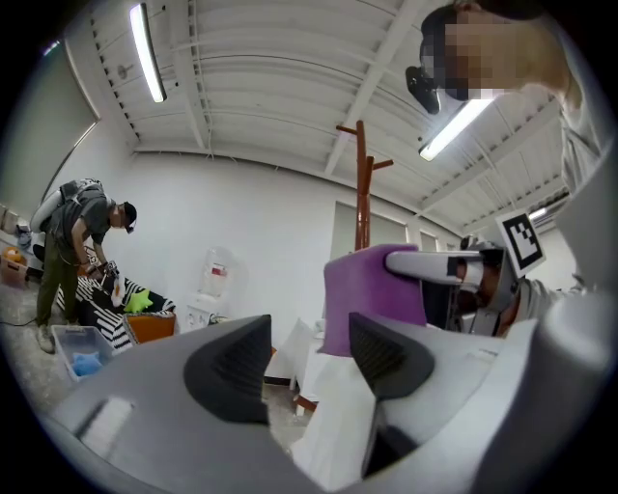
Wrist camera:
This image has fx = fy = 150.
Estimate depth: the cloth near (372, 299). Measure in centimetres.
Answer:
15.2 cm.
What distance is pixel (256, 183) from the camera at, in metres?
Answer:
1.827 m.
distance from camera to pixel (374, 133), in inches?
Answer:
54.3 in.
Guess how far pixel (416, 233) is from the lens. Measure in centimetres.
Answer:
239.7 cm.
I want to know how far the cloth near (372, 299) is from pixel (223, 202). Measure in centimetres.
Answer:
200.3 cm.
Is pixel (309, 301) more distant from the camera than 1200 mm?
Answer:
Yes.
